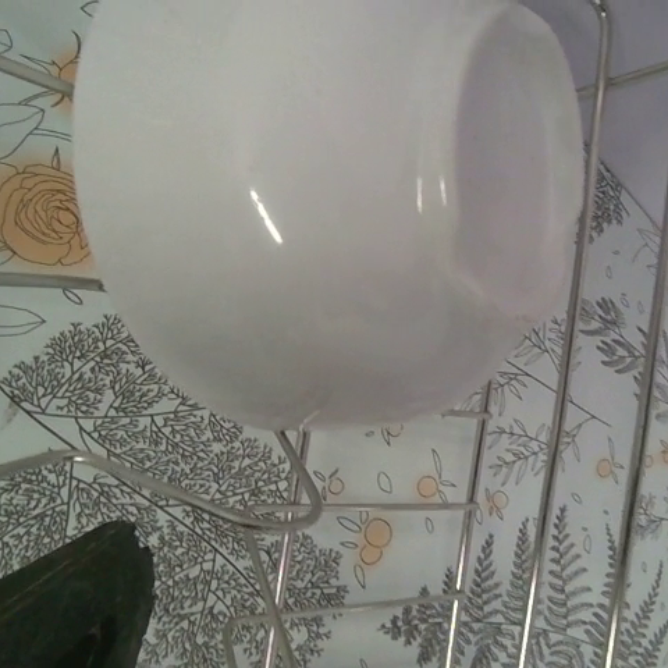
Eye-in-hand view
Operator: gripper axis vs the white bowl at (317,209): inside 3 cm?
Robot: No
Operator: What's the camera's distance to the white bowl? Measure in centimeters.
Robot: Somewhere near 8.8 cm.
